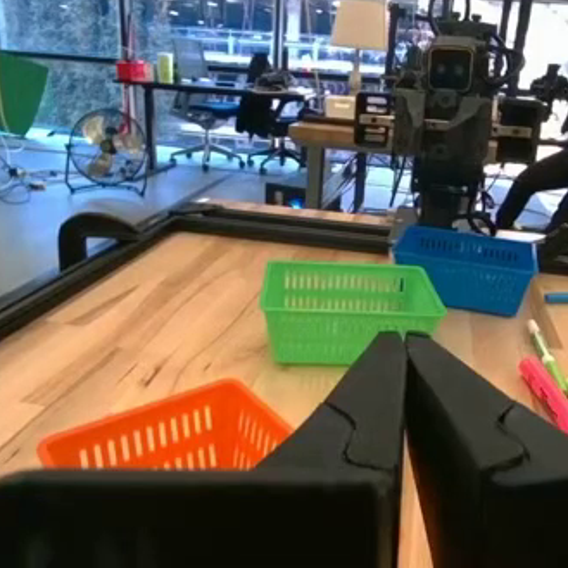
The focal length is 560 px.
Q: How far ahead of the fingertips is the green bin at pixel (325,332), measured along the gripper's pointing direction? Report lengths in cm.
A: Estimated 31.3 centimeters.
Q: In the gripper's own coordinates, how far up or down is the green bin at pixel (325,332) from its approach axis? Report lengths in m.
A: The TCP, moving up or down in the gripper's own frame to center on the green bin at pixel (325,332), needs to go 0.153 meters down.
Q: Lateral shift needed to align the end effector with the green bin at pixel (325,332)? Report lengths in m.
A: For the green bin at pixel (325,332): 0.035 meters left.
